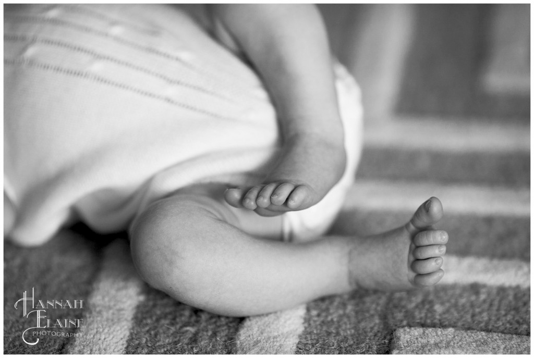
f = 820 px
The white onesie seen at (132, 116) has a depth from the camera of 43.5 centimetres.
